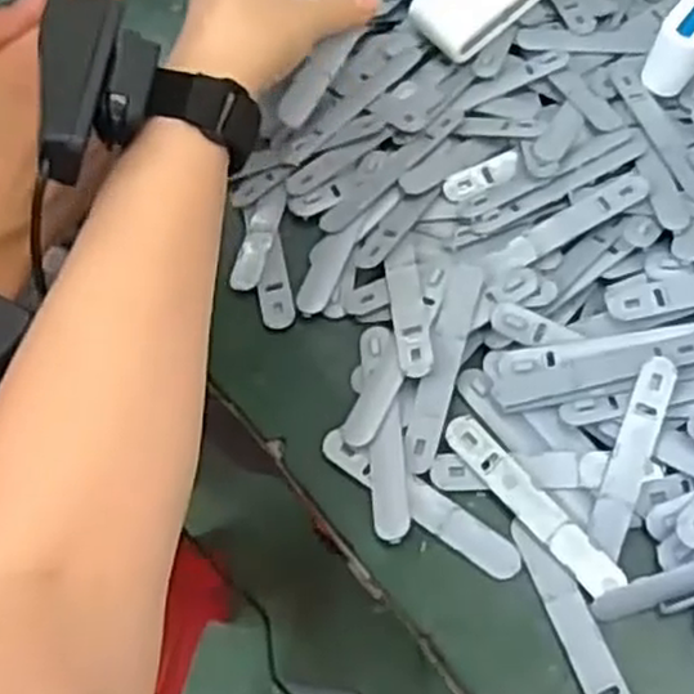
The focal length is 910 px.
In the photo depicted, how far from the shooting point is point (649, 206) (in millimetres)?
411

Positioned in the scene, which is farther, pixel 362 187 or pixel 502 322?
pixel 362 187

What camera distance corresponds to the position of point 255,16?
393mm

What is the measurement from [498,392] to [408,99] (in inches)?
6.80

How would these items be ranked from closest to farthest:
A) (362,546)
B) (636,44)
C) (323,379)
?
(362,546)
(323,379)
(636,44)

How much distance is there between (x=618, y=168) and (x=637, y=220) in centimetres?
3.4

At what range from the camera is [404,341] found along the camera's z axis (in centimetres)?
40.9

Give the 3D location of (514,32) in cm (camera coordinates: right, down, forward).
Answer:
(9.1, -17.2, 47.8)

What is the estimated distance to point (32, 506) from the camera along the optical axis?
315 mm

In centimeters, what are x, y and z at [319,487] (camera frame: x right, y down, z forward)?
(-1.0, 5.8, 39.9)

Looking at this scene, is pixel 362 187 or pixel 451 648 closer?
pixel 451 648

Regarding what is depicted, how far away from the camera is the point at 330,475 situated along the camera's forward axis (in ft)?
1.31

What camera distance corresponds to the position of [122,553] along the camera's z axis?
333mm

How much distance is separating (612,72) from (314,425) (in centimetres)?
23.9

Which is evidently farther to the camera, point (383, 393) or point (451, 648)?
point (383, 393)

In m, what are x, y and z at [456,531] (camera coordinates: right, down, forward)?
(0.045, 0.074, 0.382)

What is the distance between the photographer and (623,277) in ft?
1.34

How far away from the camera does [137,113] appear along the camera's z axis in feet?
1.15

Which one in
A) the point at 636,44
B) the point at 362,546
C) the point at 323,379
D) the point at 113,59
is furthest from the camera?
the point at 636,44

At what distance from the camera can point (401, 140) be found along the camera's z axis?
1.518ft

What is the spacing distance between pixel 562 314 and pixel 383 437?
9.9cm

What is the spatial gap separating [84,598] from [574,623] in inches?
6.98

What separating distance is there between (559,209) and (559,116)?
0.191 feet
